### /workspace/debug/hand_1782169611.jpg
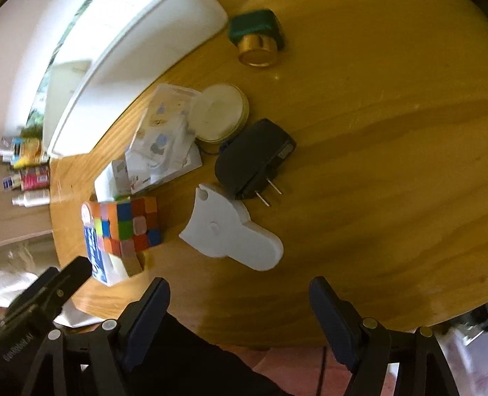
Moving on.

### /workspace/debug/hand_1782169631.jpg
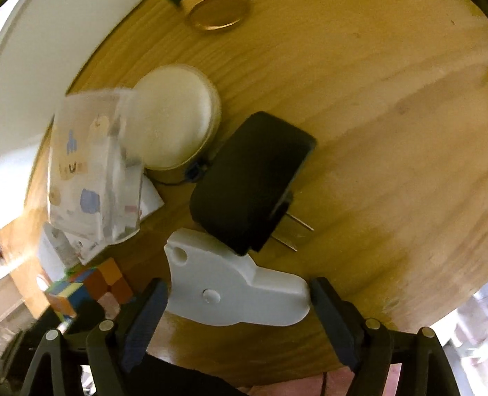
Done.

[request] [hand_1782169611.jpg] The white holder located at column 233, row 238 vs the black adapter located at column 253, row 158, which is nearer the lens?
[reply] black adapter
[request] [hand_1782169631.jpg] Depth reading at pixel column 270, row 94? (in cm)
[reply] 10
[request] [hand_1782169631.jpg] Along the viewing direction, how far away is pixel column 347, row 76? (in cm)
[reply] 9
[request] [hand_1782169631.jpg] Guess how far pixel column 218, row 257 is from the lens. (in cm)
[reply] 10
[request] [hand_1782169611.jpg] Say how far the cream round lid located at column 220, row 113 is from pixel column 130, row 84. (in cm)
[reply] 12
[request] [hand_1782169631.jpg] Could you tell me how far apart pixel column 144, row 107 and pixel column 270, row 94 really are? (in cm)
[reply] 7
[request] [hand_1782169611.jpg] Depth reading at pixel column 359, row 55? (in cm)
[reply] 13
